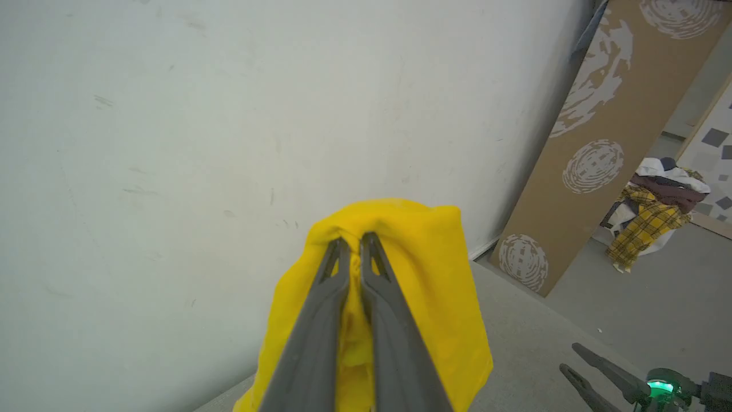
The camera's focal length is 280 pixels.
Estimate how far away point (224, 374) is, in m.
0.52
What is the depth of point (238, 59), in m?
0.28
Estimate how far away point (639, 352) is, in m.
0.80
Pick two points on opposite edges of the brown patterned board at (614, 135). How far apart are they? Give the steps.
Actual span ≈ 22.5 cm
Opposite edges: (564, 104), (645, 155)
Apparent span = √((645 − 564)² + (155 − 104)²) = 96 px
